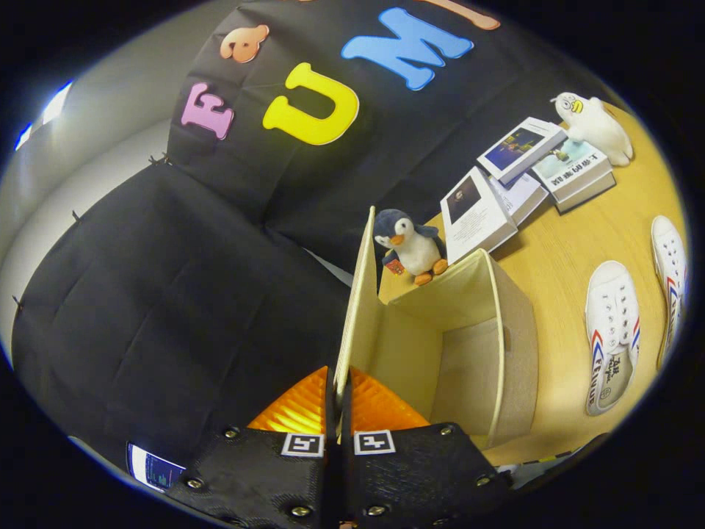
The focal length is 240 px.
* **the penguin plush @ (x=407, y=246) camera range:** 59.1 cm.
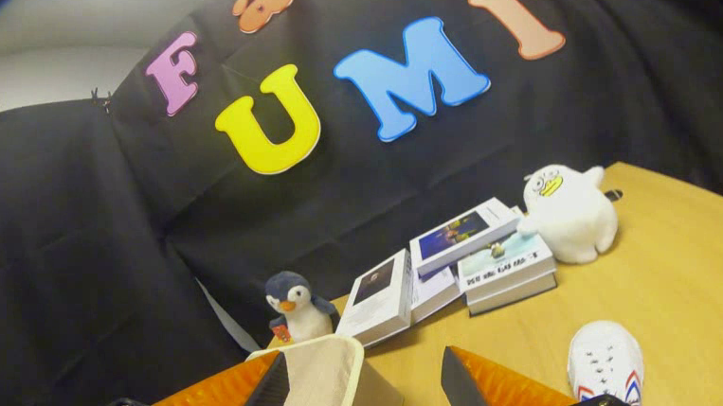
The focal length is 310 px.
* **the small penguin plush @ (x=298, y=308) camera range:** 64.1 cm.
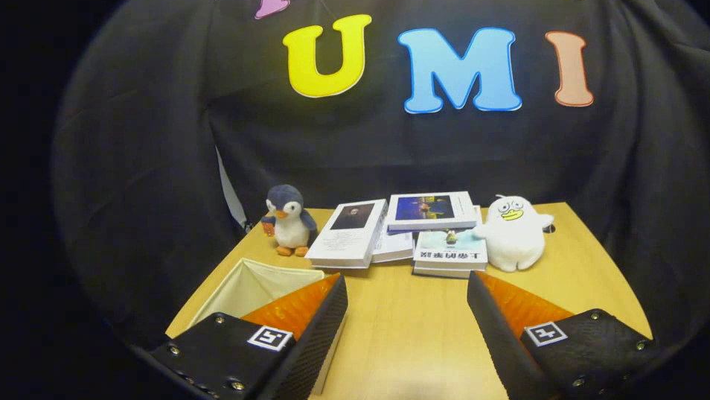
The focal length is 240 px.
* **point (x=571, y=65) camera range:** 33.5 cm.
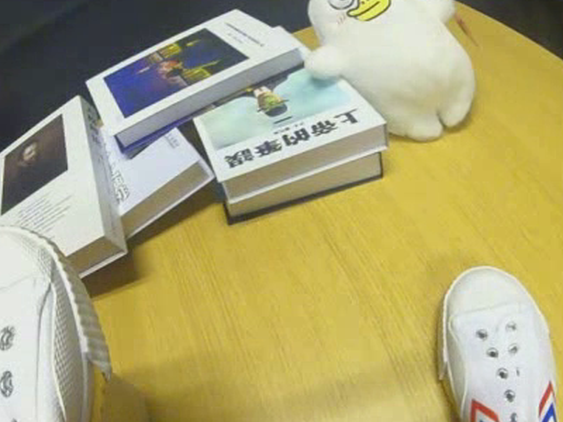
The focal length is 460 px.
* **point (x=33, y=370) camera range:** 11.2 cm.
